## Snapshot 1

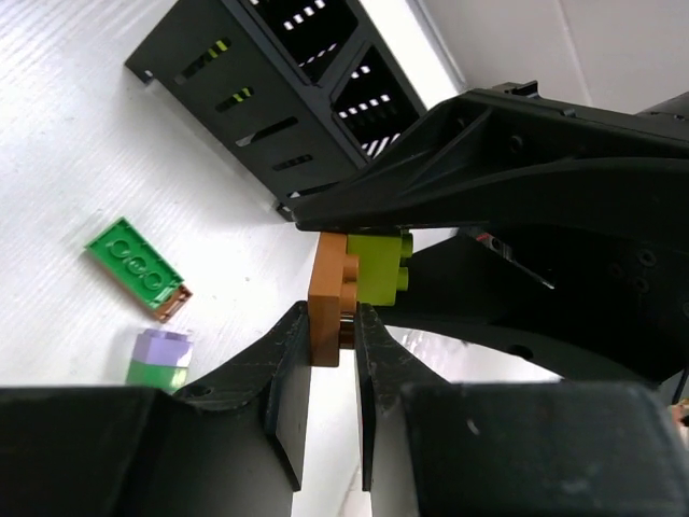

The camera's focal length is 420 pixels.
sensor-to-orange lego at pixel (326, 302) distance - 13 cm
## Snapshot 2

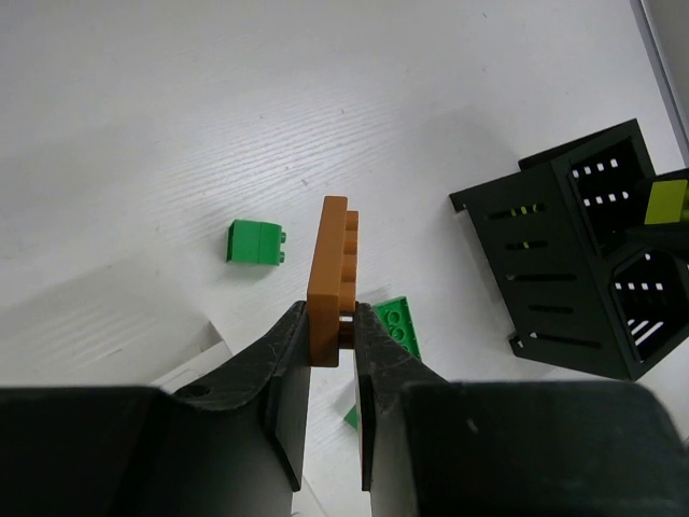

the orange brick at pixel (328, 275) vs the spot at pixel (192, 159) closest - The orange brick at pixel (328, 275)
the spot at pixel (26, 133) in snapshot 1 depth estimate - 27 cm
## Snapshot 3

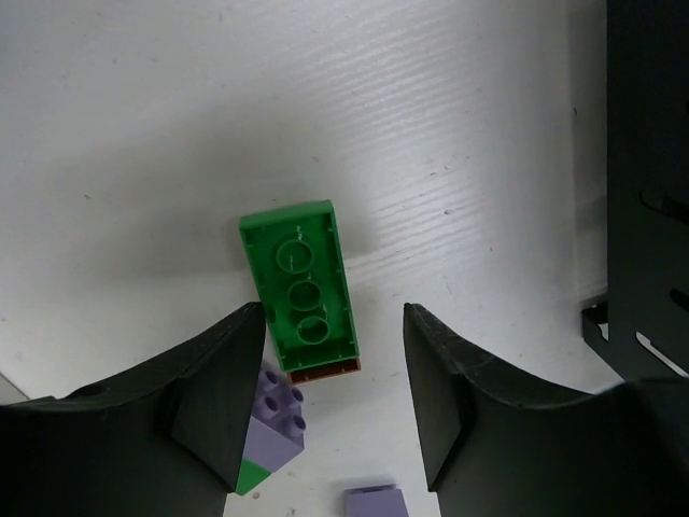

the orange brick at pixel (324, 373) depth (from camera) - 18 cm
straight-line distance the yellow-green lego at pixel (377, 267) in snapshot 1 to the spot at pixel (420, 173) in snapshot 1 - 4 cm
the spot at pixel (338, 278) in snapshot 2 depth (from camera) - 13 cm
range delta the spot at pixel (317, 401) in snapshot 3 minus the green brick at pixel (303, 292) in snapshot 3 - 5 cm
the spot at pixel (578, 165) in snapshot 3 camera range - 17 cm
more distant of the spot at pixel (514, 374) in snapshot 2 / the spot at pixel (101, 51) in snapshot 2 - The spot at pixel (514, 374) in snapshot 2
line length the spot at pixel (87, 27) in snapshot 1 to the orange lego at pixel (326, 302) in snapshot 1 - 31 cm
